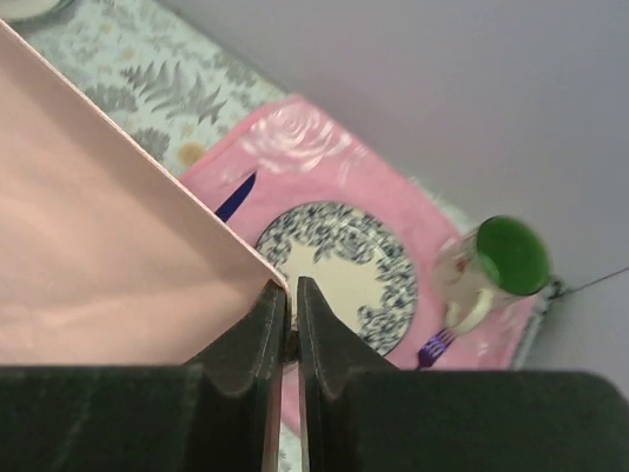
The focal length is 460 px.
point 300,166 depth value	65 centimeters
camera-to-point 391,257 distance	62 centimeters
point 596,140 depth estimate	52 centimeters
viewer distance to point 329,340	9 centimeters
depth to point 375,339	57 centimeters
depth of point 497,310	63 centimeters
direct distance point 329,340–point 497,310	59 centimeters
